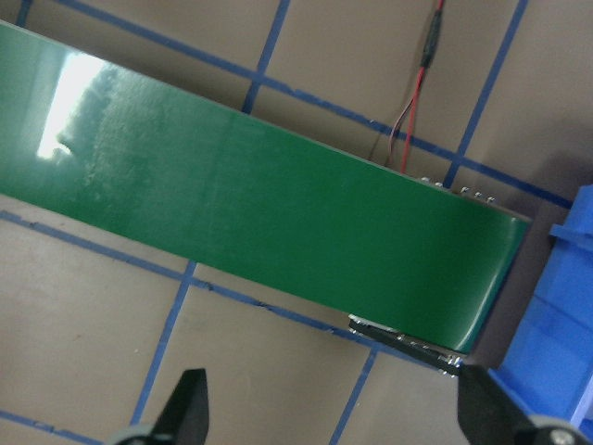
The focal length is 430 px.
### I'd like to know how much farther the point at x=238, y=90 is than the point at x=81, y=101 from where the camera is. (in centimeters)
7.0

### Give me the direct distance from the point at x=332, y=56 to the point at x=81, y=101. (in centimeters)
25.0

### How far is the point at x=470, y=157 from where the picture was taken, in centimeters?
48.0

